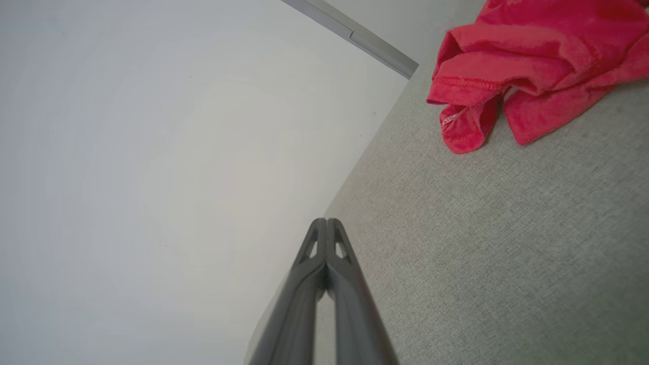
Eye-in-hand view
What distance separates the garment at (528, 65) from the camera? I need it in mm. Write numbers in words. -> One hundred thirty-seven millimetres
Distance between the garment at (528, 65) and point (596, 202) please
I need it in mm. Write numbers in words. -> Eighty-two millimetres
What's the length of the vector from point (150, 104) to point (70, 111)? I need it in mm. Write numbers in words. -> One hundred seventy-four millimetres
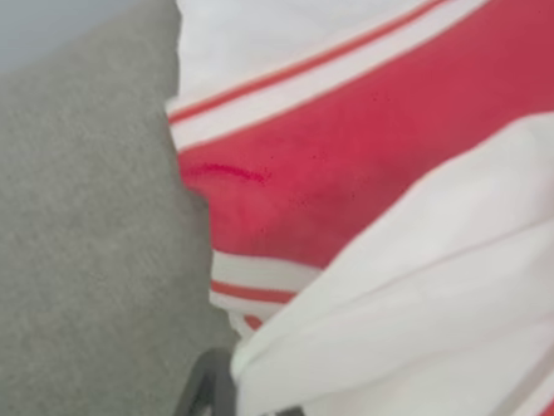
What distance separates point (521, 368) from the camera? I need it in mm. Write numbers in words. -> One hundred seventy-two millimetres
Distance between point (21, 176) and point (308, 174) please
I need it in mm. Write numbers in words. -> One hundred four millimetres
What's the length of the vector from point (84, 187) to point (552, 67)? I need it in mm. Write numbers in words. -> One hundred sixty-eight millimetres
